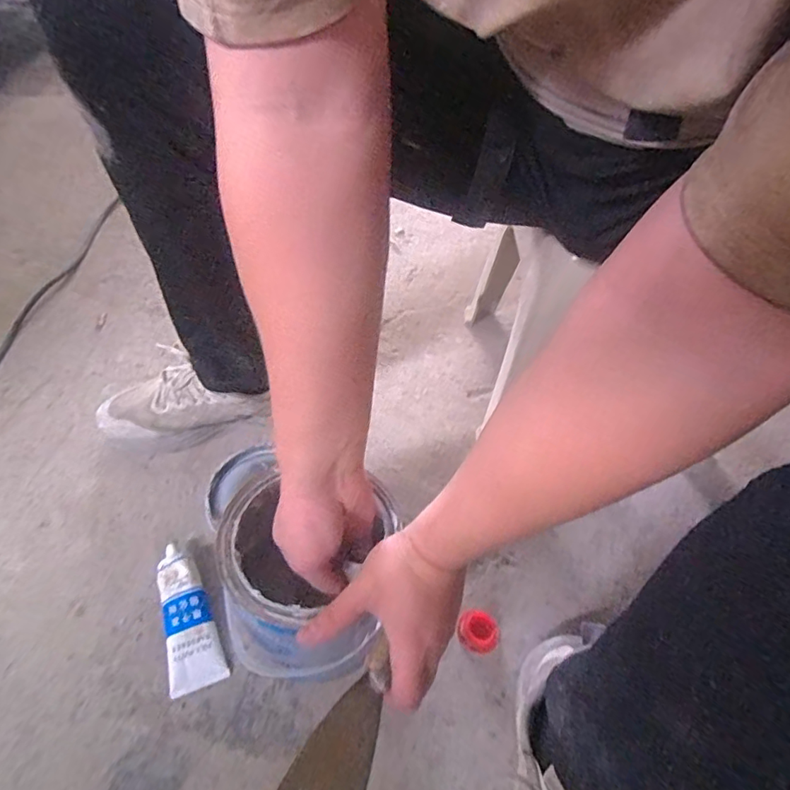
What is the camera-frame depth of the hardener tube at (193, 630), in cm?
51.1
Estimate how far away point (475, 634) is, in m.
0.516
